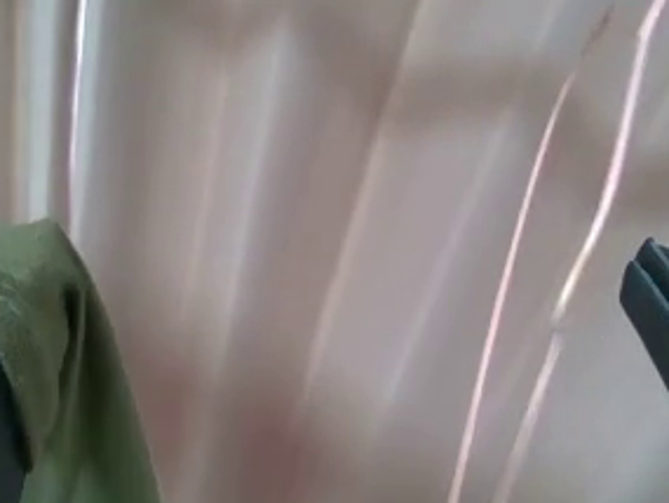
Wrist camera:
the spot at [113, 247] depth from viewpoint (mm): 778
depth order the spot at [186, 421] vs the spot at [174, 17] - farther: spot at [186, 421]
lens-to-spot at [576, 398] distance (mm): 744
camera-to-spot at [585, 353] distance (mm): 711
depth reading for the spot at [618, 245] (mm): 644
